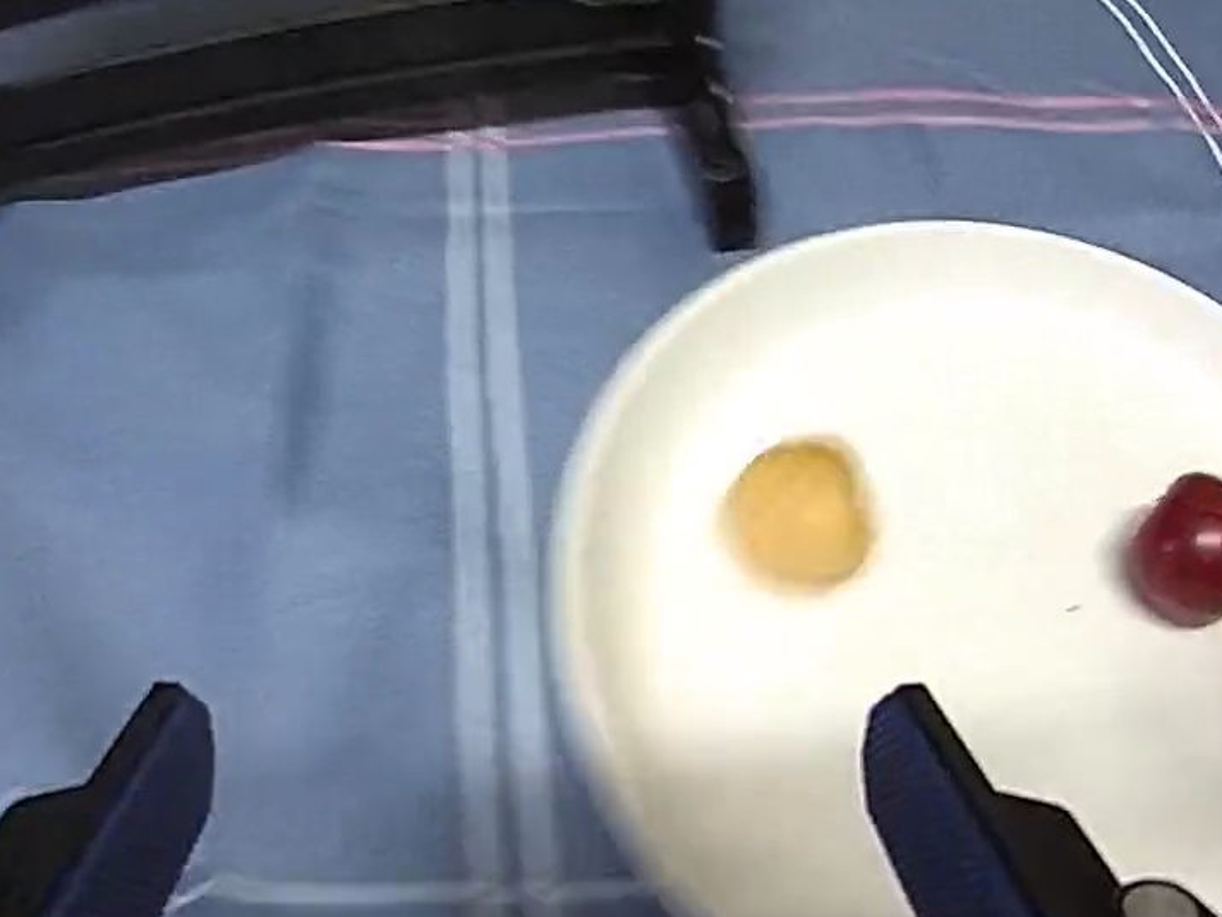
1. Let's figure out how wide the tan round fruit at (795, 509) is. Reply in plain English.
A grasp on the tan round fruit at (795, 509) requires a jaw opening of about 3.8 cm.
2. Estimate how far from the lens the tan round fruit at (795, 509) is. Reply in plain English.
The tan round fruit at (795, 509) sits 26.3 cm from the camera.
3. Please determine how far apart the red fruit at (1197, 546) and the tan round fruit at (795, 509) are. Reply in plain English.
distance from the red fruit at (1197, 546) to the tan round fruit at (795, 509) is roughly 11.4 cm
